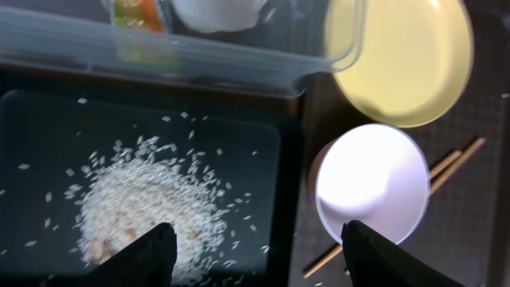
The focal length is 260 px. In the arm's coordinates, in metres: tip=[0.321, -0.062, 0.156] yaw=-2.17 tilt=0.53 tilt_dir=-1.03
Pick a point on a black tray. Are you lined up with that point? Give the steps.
Black tray: at (43, 115)
Going straight down, the gripper lands at: (215, 181)
Offset right in the image ≈ -0.148 m
Offset up in the image ≈ 0.057 m
Image right, in the arm's axes = (cos(yaw), sin(yaw)) = (cos(-2.17), sin(-2.17)) = (-0.564, -0.826)
Image up, in the arm's axes = (-sin(yaw), cos(yaw)) = (0.826, -0.564)
Move = offset right * image right + offset up * image up = -0.148 * (-0.564, -0.826) + 0.057 * (0.826, -0.564) = (0.131, 0.090) m
Goal = tip + move = (0.321, -0.062) + (0.131, 0.090) = (0.452, 0.028) m
Distance to move = sqrt(0.131^2 + 0.090^2) = 0.159 m
Lined up (within 0.02 m)? 0.159 >= 0.02, so no
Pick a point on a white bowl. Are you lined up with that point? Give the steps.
White bowl: at (369, 171)
Going straight down, the gripper lands at: (215, 181)
Offset right in the image ≈ 0.166 m
Offset up in the image ≈ 0.008 m
Image right, in the arm's axes = (cos(yaw), sin(yaw)) = (cos(-2.17), sin(-2.17)) = (-0.564, -0.826)
Image up, in the arm's axes = (-sin(yaw), cos(yaw)) = (0.826, -0.564)
Move = offset right * image right + offset up * image up = 0.166 * (-0.564, -0.826) + 0.008 * (0.826, -0.564) = (-0.087, -0.142) m
Goal = tip + move = (0.321, -0.062) + (-0.087, -0.142) = (0.234, -0.204) m
Distance to move = sqrt((-0.087)^2 + (-0.142)^2) = 0.167 m
Lined up (within 0.02 m)? 0.167 >= 0.02, so no
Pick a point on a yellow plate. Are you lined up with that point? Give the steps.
Yellow plate: at (402, 84)
Going straight down, the gripper lands at: (215, 181)
Offset right in the image ≈ 0.212 m
Offset up in the image ≈ 0.110 m
Image right, in the arm's axes = (cos(yaw), sin(yaw)) = (cos(-2.17), sin(-2.17)) = (-0.564, -0.826)
Image up, in the arm's axes = (-sin(yaw), cos(yaw)) = (0.826, -0.564)
Move = offset right * image right + offset up * image up = 0.212 * (-0.564, -0.826) + 0.110 * (0.826, -0.564) = (-0.029, -0.237) m
Goal = tip + move = (0.321, -0.062) + (-0.029, -0.237) = (0.292, -0.299) m
Distance to move = sqrt((-0.029)^2 + (-0.237)^2) = 0.239 m
Lined up (within 0.02 m)? 0.239 >= 0.02, so no
